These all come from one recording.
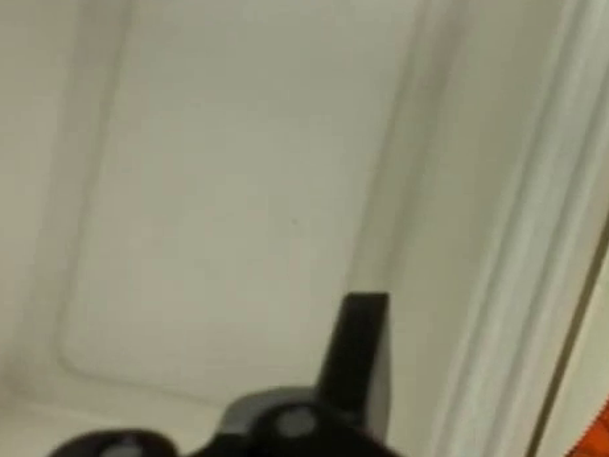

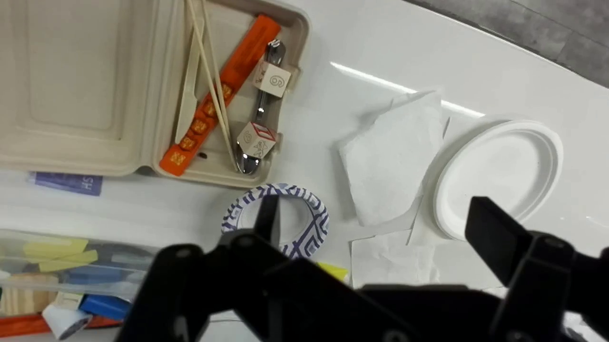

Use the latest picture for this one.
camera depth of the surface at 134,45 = 377mm
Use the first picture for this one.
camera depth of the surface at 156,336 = 316mm
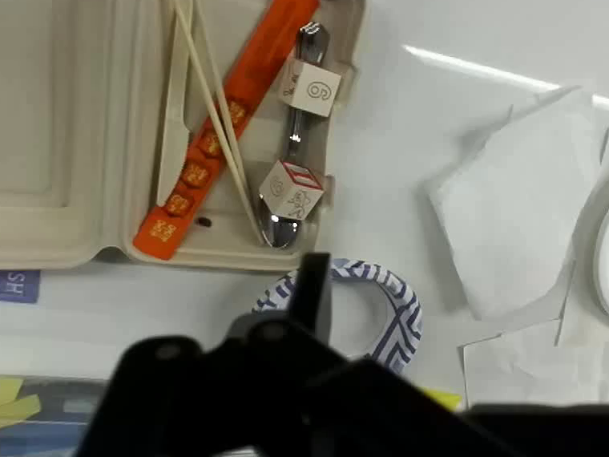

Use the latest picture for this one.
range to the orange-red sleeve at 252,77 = 414mm
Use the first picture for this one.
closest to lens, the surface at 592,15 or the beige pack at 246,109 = the surface at 592,15
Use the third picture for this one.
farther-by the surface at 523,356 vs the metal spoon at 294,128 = 149mm
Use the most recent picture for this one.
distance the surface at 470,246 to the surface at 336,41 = 212mm
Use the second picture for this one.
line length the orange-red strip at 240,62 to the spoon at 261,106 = 57mm
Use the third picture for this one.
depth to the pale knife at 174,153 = 435mm
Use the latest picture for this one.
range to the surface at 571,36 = 437mm
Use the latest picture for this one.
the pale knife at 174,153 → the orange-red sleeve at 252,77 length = 79mm
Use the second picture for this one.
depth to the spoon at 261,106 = 428mm
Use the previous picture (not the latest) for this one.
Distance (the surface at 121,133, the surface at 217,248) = 365mm
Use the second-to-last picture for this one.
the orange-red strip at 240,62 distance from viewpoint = 397mm
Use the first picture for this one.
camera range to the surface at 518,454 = 282mm
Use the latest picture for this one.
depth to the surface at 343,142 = 458mm
